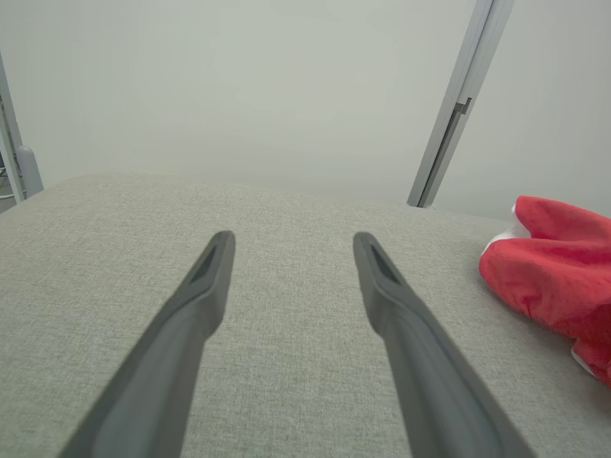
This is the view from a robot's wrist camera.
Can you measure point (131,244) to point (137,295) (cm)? Around 7.1 cm.
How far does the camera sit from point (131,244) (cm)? Around 29.5 cm.
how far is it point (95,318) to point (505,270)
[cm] Around 33.3 cm.
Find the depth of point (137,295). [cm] Around 24.4 cm.
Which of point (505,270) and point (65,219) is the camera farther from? Point (65,219).
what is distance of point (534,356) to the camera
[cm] Around 24.3 cm.
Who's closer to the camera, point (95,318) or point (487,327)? Point (95,318).
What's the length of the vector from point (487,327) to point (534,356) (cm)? Around 3.8 cm.
